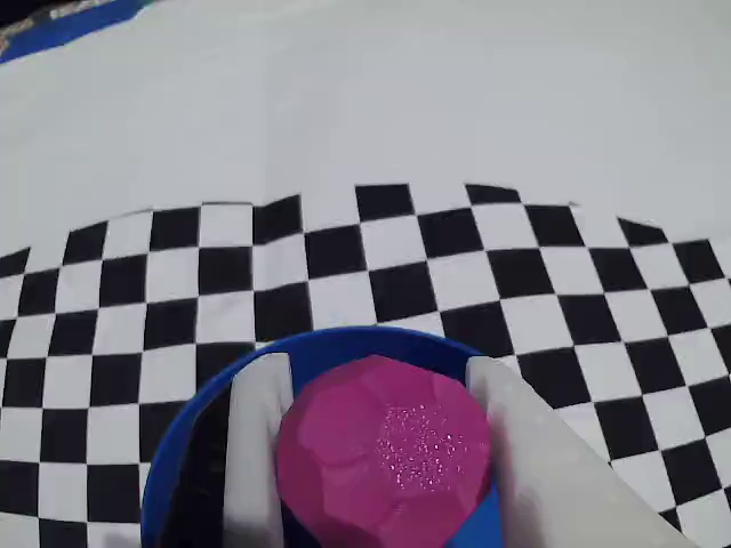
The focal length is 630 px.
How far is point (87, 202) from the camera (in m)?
0.229
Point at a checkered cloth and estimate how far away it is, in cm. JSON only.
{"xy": [126, 308], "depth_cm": 19.9}
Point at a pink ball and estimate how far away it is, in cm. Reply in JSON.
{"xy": [384, 445], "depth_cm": 8.4}
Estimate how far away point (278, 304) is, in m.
0.204
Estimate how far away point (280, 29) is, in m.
0.307
